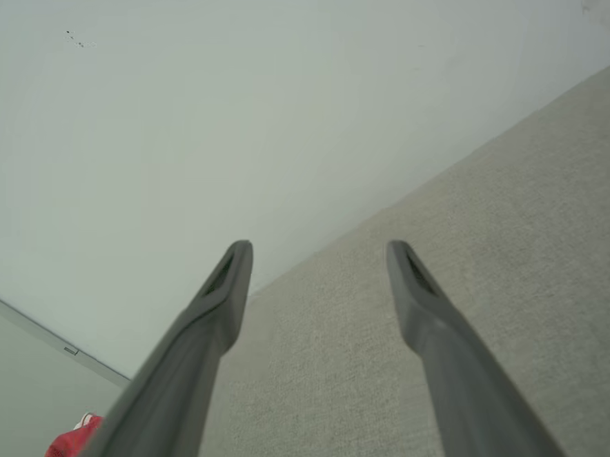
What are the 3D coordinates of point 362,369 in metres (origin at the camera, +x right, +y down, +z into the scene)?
(0.047, 0.115, 0.271)

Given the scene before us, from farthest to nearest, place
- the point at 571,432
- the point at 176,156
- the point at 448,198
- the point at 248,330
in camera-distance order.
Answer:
the point at 176,156 > the point at 248,330 > the point at 448,198 > the point at 571,432

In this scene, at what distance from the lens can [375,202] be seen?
660 millimetres

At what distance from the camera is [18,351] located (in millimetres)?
897

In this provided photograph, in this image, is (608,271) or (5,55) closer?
(608,271)

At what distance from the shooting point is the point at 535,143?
1.109 ft

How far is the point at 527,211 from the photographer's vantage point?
0.27 meters

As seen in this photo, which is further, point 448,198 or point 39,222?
point 39,222

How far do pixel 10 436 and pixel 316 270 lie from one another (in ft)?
2.99

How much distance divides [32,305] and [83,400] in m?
0.30

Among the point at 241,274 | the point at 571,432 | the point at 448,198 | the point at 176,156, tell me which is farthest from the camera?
the point at 176,156

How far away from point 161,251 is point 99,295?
255 millimetres

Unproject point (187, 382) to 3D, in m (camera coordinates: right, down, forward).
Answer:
(-0.023, 0.031, 0.067)

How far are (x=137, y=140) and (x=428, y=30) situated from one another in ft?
1.81

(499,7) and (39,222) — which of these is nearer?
(499,7)

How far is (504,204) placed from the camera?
29.8cm

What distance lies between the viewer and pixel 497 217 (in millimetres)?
292

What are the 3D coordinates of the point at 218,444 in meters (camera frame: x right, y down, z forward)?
(-0.086, 0.214, 0.329)

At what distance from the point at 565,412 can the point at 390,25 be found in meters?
0.54

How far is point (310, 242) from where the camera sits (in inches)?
28.47

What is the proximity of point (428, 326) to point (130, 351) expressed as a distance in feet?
3.64

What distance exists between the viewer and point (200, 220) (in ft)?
2.39

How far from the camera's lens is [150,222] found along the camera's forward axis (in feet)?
2.45
